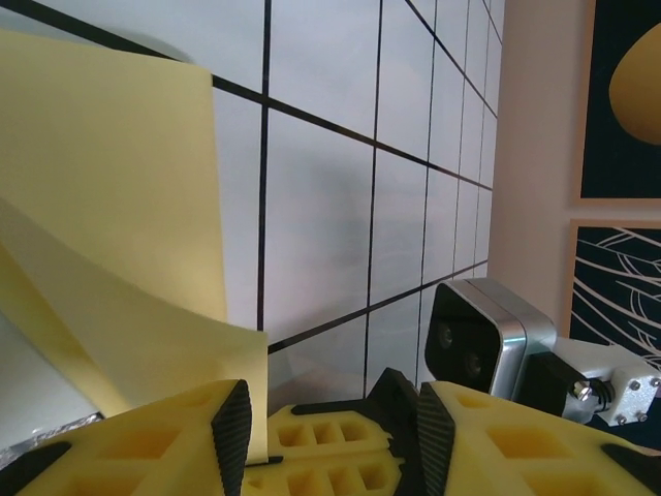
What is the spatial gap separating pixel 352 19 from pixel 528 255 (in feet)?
1.723

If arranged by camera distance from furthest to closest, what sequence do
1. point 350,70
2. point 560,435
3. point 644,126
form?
1. point 644,126
2. point 350,70
3. point 560,435

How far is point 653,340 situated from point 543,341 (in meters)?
0.581

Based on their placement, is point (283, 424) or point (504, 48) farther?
point (504, 48)

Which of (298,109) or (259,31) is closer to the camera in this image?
(259,31)

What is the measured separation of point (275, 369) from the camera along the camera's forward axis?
0.175m

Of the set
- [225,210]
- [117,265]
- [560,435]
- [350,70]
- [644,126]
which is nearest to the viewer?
[560,435]

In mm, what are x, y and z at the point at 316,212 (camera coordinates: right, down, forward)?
(-6, -18, 194)

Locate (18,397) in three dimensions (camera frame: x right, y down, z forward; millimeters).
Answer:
(-72, 34, 93)

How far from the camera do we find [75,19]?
0.319 ft

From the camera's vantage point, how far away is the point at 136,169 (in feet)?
0.374

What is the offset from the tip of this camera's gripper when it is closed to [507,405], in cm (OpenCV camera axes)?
(3.2, -0.5, -1.7)

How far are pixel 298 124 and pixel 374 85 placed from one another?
82mm

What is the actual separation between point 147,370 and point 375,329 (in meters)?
0.167

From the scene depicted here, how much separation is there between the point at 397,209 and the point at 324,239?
9.5 centimetres

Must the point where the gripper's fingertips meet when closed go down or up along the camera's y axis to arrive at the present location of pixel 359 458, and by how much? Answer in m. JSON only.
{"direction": "down", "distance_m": 0.038}

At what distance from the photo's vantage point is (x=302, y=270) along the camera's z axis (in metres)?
0.187

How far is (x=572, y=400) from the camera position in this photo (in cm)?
12.1

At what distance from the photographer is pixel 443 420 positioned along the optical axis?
0.248 ft

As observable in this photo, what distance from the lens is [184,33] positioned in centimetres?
12.4

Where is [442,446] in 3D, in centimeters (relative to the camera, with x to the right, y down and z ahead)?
(2.2, 3.7, 7.7)

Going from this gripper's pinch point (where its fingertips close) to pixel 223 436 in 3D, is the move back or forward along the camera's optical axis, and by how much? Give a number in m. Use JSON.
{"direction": "back", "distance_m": 0.018}

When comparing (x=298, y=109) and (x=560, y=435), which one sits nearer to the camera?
(x=560, y=435)

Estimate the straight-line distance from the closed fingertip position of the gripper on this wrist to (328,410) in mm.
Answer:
76

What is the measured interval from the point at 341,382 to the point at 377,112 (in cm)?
15.8

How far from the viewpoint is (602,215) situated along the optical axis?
579 millimetres

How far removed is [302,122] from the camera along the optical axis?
0.585ft
